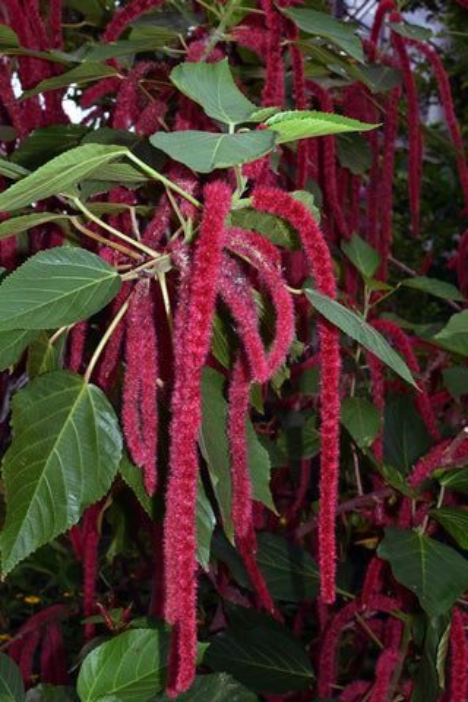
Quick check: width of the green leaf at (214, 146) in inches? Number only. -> 3.0
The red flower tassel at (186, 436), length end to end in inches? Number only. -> 14.6
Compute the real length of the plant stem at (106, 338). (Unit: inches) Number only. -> 3.6
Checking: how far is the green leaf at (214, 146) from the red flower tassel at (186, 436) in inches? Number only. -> 8.3
